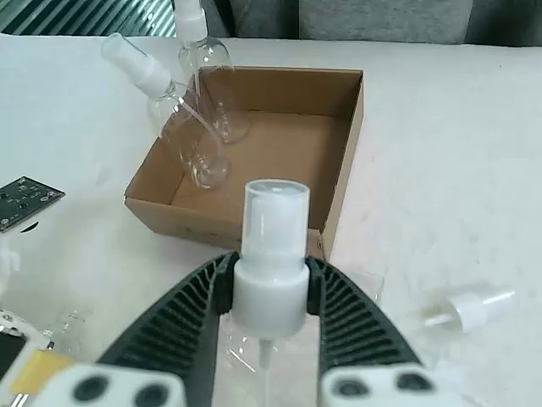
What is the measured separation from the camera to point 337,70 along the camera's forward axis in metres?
0.31

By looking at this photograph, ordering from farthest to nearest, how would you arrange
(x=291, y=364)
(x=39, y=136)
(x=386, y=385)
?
(x=39, y=136) → (x=291, y=364) → (x=386, y=385)

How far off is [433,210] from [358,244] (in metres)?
0.06

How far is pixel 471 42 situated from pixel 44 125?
46.8 centimetres

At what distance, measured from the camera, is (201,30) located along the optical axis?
0.887 ft

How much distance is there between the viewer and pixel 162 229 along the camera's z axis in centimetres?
31.2

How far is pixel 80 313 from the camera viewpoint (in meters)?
0.30

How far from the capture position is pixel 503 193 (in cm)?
28.8

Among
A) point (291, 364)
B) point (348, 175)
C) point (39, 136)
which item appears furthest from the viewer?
point (39, 136)

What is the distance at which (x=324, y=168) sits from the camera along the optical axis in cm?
32.9

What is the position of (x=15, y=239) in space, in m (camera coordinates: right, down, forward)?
(-0.242, 0.033, 0.352)

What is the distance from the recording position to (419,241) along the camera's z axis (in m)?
0.28

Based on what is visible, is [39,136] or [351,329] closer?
[351,329]

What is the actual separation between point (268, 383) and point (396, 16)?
13.22 inches

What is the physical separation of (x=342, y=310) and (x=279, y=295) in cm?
2.2

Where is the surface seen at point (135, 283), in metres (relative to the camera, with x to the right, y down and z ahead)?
(-0.114, 0.063, 0.304)

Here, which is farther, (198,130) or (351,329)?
(198,130)

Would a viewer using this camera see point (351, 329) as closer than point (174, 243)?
Yes

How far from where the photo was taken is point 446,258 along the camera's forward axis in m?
0.27

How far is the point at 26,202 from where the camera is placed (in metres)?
0.37

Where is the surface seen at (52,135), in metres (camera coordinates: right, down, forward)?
(-0.251, -0.076, 0.423)

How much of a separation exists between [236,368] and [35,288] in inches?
7.44

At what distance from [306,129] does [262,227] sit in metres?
0.25
